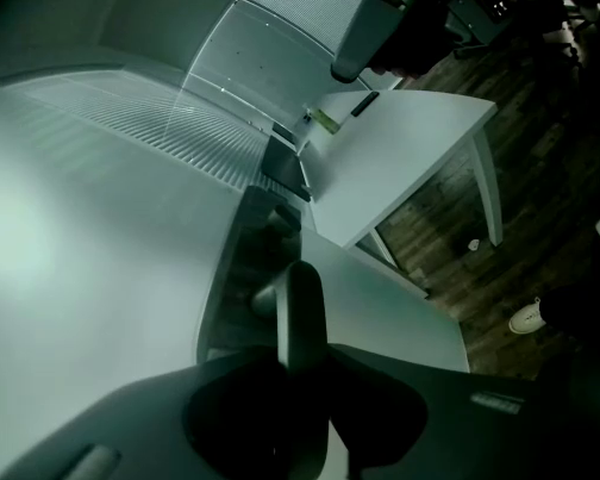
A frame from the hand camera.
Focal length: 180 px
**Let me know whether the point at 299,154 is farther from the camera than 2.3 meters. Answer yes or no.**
No.

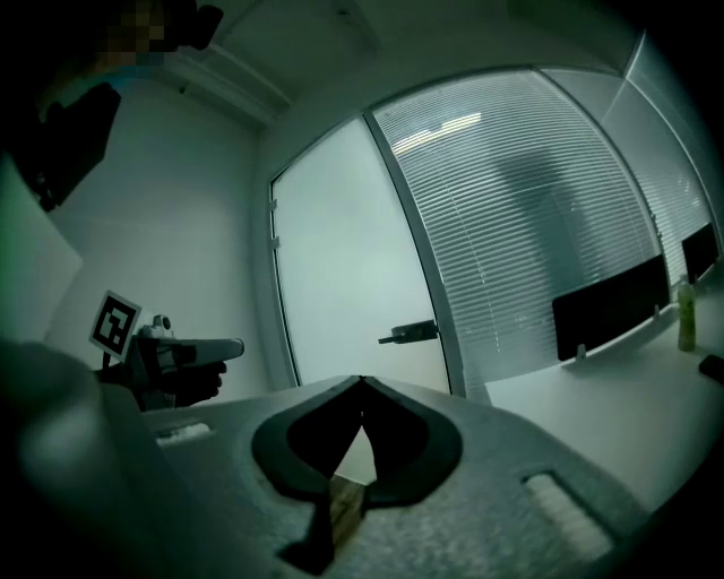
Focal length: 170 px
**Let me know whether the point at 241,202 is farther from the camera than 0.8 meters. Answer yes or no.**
Yes.

